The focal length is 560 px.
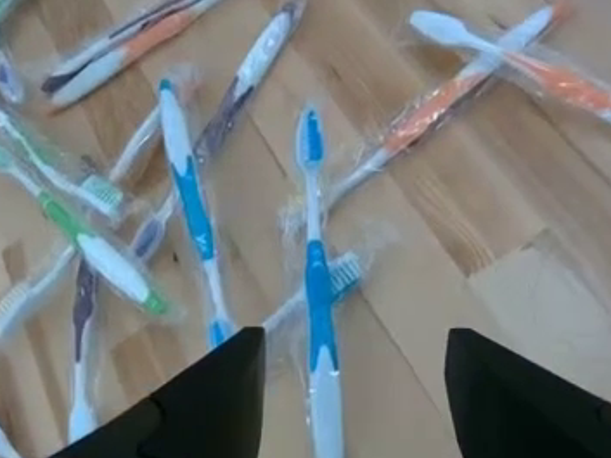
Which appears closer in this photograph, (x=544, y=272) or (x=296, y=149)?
(x=544, y=272)

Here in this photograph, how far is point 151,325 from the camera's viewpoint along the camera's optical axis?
0.977 ft

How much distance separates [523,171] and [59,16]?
1.112ft

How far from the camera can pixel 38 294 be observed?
309 millimetres

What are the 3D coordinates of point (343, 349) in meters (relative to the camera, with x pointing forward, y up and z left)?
(0.264, -0.057, -0.018)

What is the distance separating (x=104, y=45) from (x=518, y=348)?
315 millimetres

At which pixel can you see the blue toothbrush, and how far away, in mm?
(315, 294), 258 mm

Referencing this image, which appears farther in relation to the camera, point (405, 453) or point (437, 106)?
point (437, 106)

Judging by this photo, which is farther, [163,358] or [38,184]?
[38,184]

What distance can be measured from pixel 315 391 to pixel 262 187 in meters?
0.117

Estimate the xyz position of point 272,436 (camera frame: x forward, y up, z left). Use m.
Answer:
(0.259, -0.097, 0.015)

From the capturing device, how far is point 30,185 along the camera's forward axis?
33.3cm

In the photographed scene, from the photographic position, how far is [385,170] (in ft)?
0.958

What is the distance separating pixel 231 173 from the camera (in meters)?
0.318

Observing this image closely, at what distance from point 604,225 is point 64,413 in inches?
11.17

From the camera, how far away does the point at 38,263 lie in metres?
0.336

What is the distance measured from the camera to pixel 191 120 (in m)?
0.325

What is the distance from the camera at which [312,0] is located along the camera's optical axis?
34.6 cm
